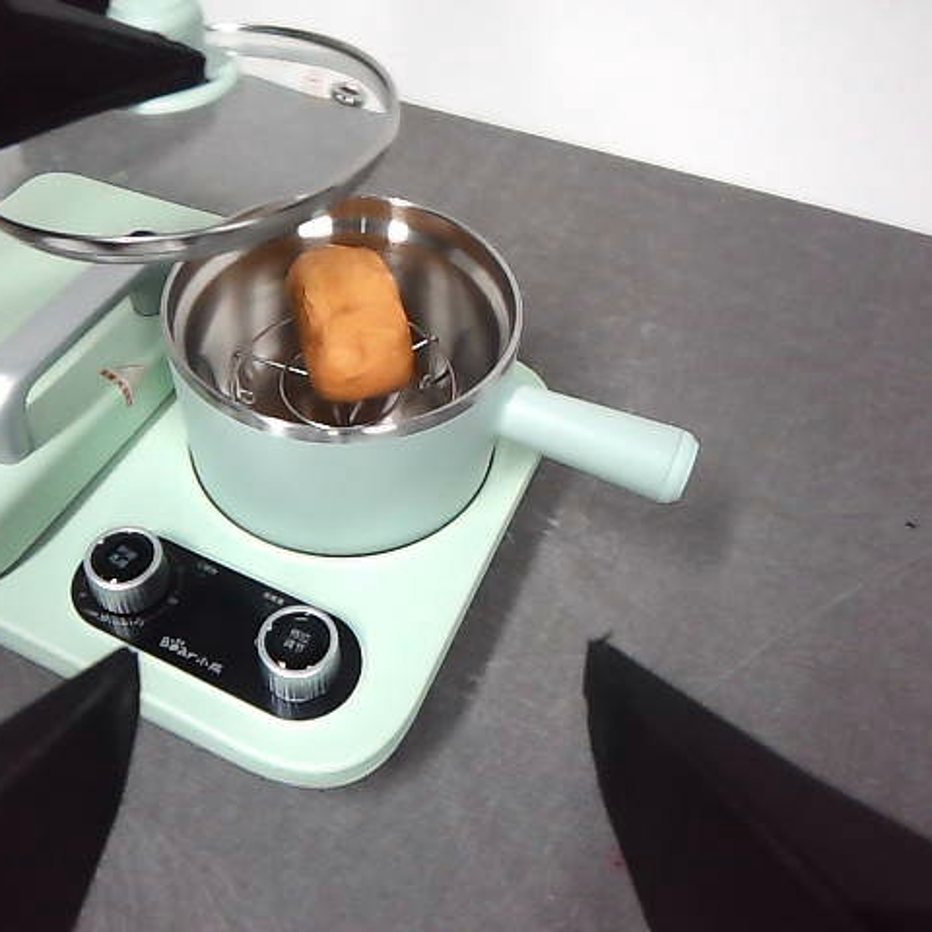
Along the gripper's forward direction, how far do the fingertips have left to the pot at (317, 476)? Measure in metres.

0.223 m

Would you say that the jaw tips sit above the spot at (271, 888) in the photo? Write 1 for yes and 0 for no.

1

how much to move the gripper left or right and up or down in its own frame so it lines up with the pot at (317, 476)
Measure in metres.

left by 0.018 m; down by 0.061 m

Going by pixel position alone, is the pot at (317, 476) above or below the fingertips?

above

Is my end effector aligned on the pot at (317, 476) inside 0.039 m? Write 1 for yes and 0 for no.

0

